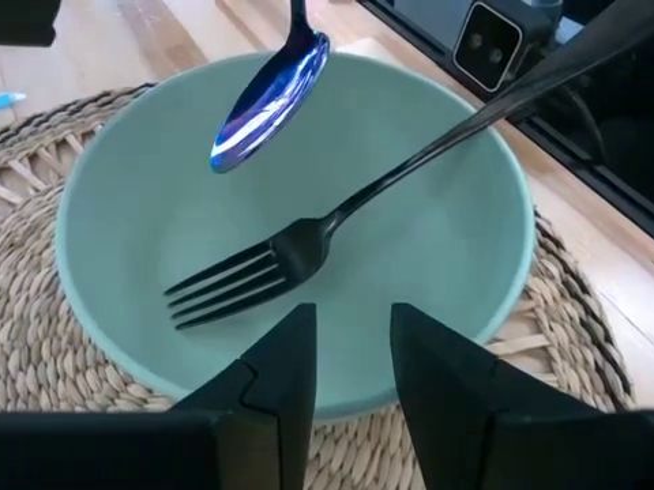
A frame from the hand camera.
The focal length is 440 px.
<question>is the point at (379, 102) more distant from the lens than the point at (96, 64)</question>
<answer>no</answer>
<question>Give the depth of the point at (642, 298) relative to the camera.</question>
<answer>21.7 cm</answer>
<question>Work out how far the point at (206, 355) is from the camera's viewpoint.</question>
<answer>17.4 cm</answer>
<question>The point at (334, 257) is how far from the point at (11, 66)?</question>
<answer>28.1 cm</answer>
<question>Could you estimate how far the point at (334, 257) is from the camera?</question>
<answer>21.3 cm</answer>
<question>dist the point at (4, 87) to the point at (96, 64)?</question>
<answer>6.1 cm</answer>
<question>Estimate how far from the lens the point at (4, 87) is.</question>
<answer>29.3 cm</answer>
